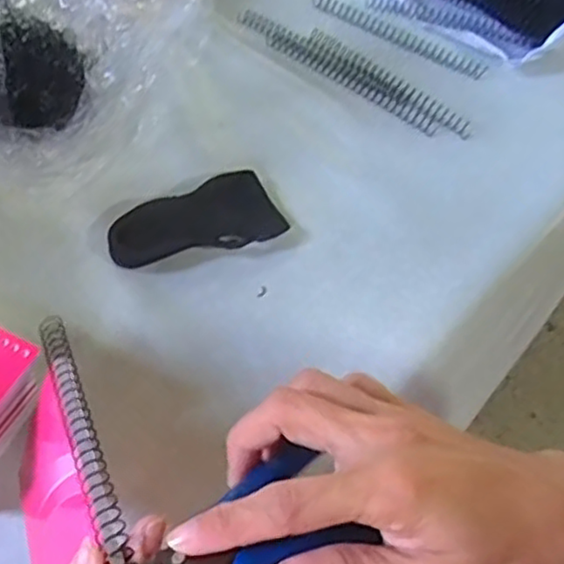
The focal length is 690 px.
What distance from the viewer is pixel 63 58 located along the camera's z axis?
1.724 ft

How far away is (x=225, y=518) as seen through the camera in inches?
9.29

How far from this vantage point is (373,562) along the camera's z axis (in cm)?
24.0

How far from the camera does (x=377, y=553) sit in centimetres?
24.2

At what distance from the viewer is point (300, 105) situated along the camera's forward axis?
56.6 cm

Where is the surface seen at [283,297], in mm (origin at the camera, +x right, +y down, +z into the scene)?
(-1, 11, 460)

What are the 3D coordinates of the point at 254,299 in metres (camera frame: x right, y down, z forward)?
(-0.020, 0.012, 0.457)

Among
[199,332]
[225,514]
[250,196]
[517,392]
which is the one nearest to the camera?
[225,514]

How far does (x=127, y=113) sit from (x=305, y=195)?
0.458 feet

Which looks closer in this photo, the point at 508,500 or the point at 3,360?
the point at 508,500

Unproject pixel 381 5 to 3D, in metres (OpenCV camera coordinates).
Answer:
(0.079, -0.230, 0.634)

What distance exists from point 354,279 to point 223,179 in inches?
4.43

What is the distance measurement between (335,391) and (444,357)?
18.8 cm

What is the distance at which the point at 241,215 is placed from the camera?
482mm

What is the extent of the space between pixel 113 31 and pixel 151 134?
0.277 feet

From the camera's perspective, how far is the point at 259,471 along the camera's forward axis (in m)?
0.28

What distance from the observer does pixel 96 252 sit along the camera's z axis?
0.46 m

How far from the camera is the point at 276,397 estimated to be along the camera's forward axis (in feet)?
0.88

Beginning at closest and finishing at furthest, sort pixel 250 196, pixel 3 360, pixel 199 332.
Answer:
1. pixel 3 360
2. pixel 199 332
3. pixel 250 196

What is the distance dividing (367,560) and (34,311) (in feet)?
0.92

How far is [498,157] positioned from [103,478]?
412mm

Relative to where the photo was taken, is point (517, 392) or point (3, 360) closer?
point (3, 360)

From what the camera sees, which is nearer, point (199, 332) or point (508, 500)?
point (508, 500)
